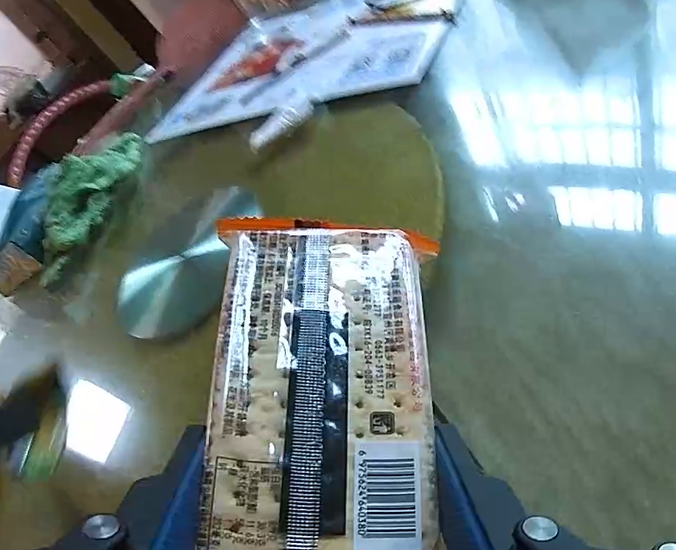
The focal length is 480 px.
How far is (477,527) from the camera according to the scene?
76mm

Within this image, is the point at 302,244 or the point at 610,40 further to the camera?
the point at 610,40

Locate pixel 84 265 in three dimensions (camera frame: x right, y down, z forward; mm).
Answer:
(-222, -12, 378)

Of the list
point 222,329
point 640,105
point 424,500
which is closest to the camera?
point 424,500

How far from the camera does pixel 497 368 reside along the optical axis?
174 mm

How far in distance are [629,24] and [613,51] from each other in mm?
39

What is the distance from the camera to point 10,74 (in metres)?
1.164

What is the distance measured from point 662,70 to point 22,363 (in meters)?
0.517

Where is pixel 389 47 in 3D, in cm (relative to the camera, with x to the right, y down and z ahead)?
(4.0, -17.2, 33.1)

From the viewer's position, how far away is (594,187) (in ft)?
0.642

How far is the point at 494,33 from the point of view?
289mm

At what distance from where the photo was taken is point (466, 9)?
1.066 feet

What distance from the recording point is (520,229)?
0.203 metres

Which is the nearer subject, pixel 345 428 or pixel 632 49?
pixel 345 428

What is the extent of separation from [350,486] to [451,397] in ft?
0.299

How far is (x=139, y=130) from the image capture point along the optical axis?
52.7 cm

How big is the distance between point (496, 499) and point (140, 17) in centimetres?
189.8

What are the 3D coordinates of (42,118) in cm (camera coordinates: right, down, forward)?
(-89.4, -50.2, 120.6)

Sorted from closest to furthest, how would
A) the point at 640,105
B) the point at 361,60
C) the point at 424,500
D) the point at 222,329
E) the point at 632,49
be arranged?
the point at 424,500 < the point at 222,329 < the point at 640,105 < the point at 632,49 < the point at 361,60

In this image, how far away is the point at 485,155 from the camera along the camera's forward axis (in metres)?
0.232

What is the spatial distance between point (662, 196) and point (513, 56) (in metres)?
0.140

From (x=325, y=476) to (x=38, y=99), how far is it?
1.594 meters
